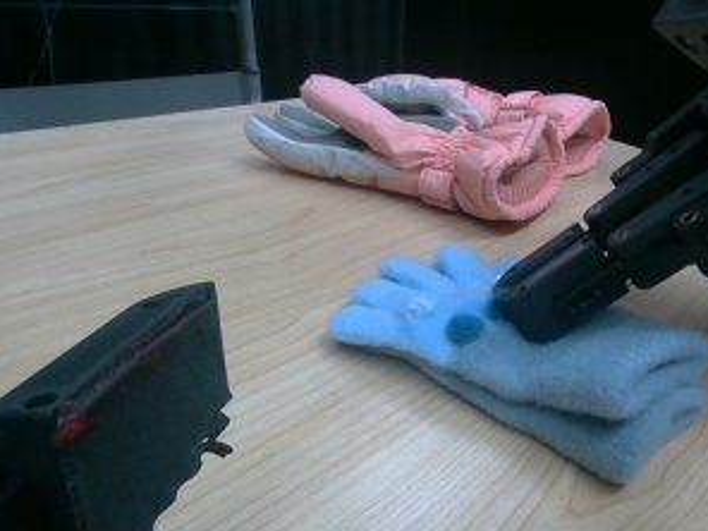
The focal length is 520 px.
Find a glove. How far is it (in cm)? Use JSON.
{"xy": [486, 173], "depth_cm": 27.7}
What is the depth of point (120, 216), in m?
0.289
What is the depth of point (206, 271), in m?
0.246
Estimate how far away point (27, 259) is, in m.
0.245
